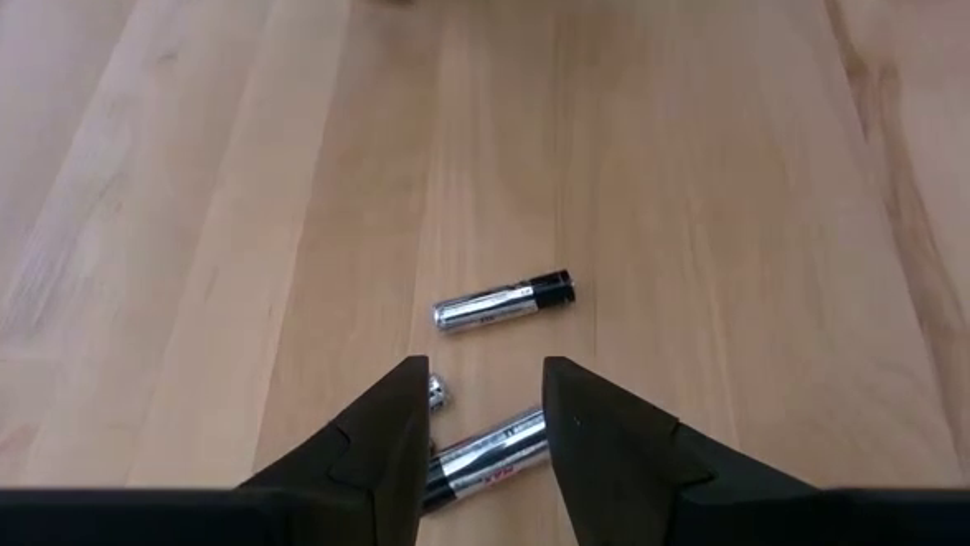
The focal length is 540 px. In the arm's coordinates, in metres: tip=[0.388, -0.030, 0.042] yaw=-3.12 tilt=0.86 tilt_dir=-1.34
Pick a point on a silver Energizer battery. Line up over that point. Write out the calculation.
Silver Energizer battery: at (480, 462)
Going straight down, the gripper lands at: (520, 428)
Offset right in the image ≈ -0.011 m
Offset up in the image ≈ -0.009 m
Image right, in the arm's axes = (cos(yaw), sin(yaw)) = (cos(-3.12), sin(-3.12)) = (-1.000, -0.022)
Image up, in the arm's axes = (-sin(yaw), cos(yaw)) = (0.022, -1.000)
Move = offset right · image right + offset up · image up = -0.011 · (-1.000, -0.022) + (-0.009) · (0.022, -1.000) = (0.011, 0.009) m
Target = tip + move = (0.388, -0.030) + (0.011, 0.009) = (0.399, -0.021) m
Length of the move = √(0.011² + 0.009²) = 0.014 m
Already lined up (within 0.02 m)? 0.014 < 0.02, so yes
